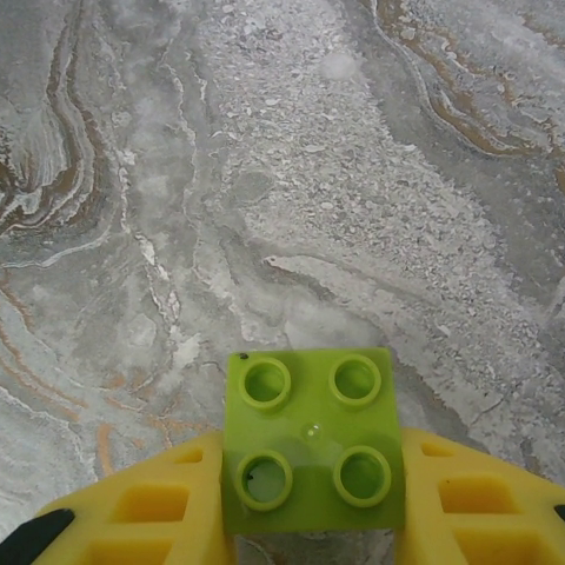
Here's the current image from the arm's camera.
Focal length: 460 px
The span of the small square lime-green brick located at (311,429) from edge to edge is 3cm.
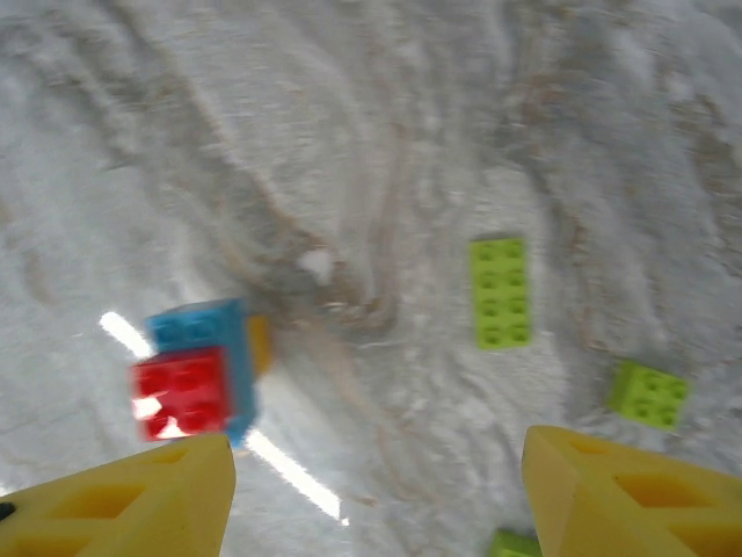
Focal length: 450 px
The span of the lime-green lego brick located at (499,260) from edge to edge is 3cm.
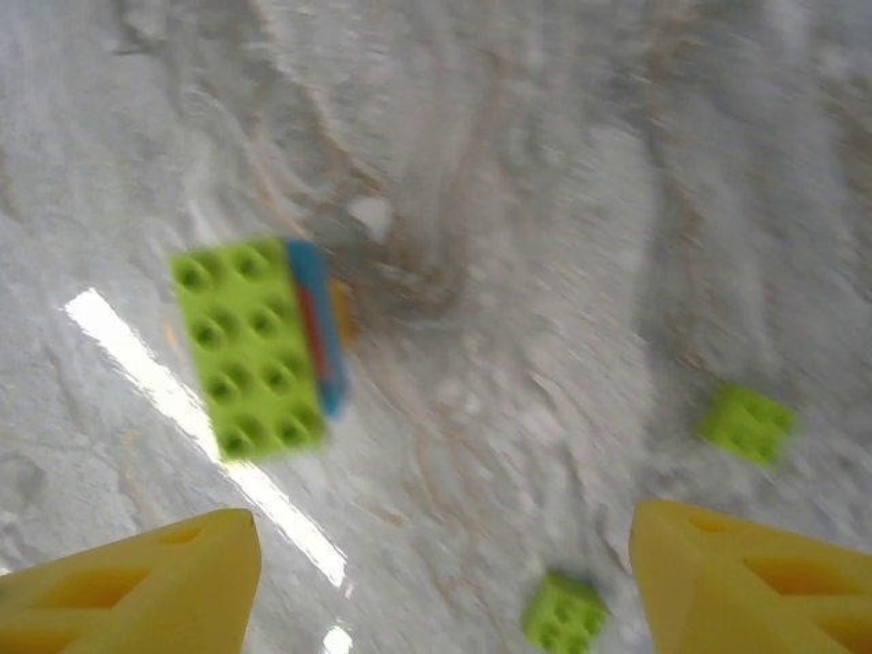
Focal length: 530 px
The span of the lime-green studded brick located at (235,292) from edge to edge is 3cm.
